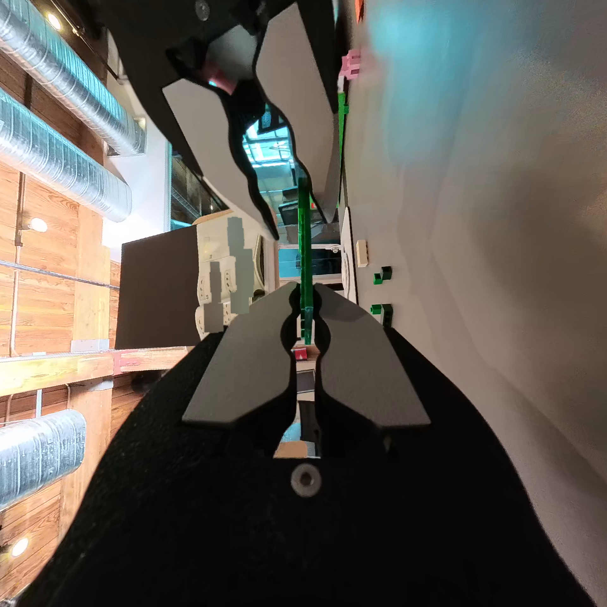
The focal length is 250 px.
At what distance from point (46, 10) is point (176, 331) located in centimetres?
404.1

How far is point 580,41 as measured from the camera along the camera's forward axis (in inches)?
2.44

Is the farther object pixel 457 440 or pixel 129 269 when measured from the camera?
pixel 129 269

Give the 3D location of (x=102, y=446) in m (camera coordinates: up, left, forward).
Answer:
(-1.487, 2.091, 2.646)

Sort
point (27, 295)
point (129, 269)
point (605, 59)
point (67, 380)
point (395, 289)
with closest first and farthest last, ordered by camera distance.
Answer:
1. point (605, 59)
2. point (395, 289)
3. point (129, 269)
4. point (67, 380)
5. point (27, 295)

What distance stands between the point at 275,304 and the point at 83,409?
11.813 ft

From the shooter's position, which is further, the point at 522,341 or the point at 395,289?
the point at 395,289

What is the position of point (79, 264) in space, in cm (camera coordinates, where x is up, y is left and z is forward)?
(43.7, 252.7, 287.3)

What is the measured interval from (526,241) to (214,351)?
0.351ft

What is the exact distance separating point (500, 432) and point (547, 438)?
2.3 centimetres

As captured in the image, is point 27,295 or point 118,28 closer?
point 118,28

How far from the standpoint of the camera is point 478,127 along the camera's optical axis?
0.101m

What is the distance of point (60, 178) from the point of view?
7.114 feet

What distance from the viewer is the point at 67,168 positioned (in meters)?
2.181

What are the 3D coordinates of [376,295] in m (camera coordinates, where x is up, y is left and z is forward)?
(0.009, -0.084, 0.294)

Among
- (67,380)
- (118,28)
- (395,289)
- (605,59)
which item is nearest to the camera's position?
(605,59)

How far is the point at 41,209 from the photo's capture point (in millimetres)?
2560

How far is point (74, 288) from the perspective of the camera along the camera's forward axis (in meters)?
2.826

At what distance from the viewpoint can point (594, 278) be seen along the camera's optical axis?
6.2cm

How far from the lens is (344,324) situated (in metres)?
0.097

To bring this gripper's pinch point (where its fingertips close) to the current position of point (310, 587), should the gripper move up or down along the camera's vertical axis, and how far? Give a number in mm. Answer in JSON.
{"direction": "down", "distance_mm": 51}

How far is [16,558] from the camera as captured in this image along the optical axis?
2.183 meters

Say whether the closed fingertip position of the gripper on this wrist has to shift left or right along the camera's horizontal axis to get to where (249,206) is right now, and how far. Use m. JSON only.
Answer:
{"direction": "left", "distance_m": 0.032}

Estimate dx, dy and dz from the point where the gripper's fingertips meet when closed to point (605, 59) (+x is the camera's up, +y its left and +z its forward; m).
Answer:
(0.046, -0.067, -0.087)

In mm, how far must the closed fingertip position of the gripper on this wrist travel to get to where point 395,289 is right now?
109

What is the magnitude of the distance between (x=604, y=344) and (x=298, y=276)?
382.9 cm

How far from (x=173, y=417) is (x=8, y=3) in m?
3.331
